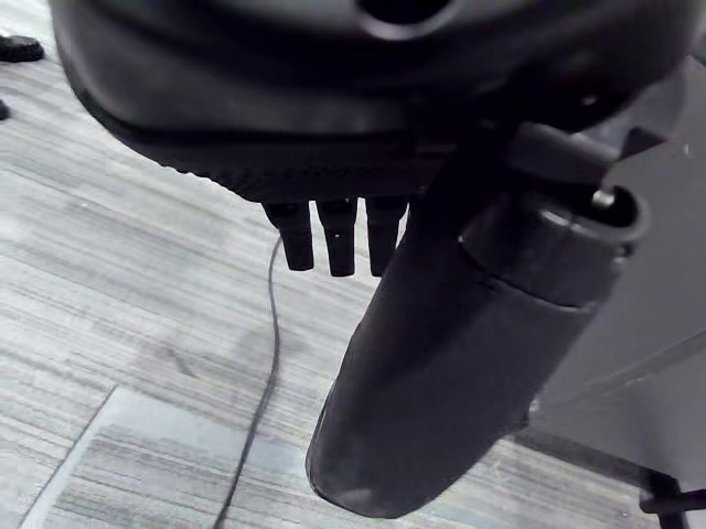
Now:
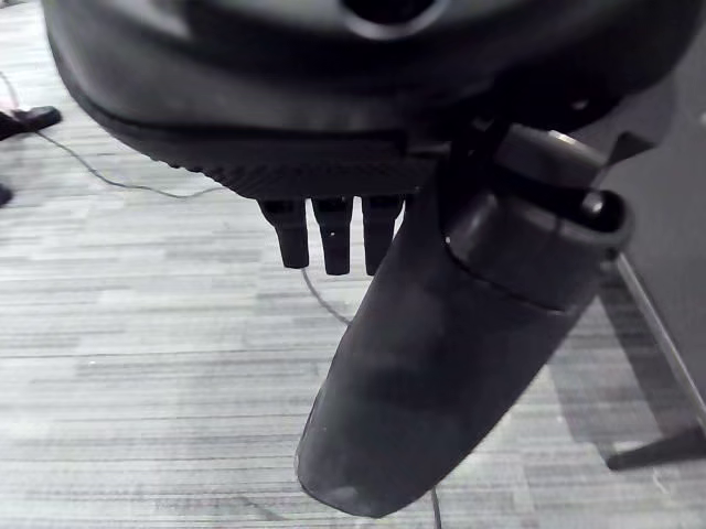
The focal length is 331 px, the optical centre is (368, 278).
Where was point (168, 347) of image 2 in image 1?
[154, 222]
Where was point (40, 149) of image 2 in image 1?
hidden
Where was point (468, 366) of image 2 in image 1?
on the gripper
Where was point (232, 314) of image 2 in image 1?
[218, 223]
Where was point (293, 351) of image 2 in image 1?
[257, 270]
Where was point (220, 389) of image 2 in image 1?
[184, 270]
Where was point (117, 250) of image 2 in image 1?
hidden
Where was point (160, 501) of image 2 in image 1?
[97, 325]
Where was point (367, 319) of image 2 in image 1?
on the gripper
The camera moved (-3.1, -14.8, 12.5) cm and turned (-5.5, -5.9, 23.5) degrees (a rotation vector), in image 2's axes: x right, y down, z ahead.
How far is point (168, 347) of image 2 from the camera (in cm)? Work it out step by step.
In image 1: (154, 222)
Lens distortion: small
Without the rotation = (154, 222) rotated by (5.5, 5.9, -23.5) degrees = (187, 273)
Shift in y = 273 - 347 = -74 px
Pixels from centre = 273 - 278 = -5 px
Depth = (focal length * move down - pixels from centre * move ahead) / shift = (331 * (-14.8) - (-5) * 12.5) / (-74) = (-4898.8 - (-62.5)) / (-74) = -4836.3 / (-74) = 65.4 cm
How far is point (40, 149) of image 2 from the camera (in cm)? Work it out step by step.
In image 1: hidden, so can't triangulate
Depth ~ 103.6 cm
